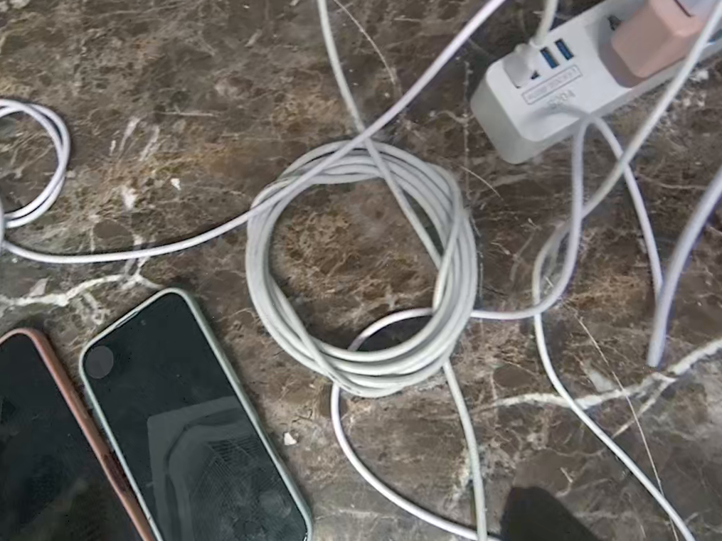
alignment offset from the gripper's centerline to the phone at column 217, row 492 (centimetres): 4.4 left, 13.9 down
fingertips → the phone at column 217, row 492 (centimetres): 18.0
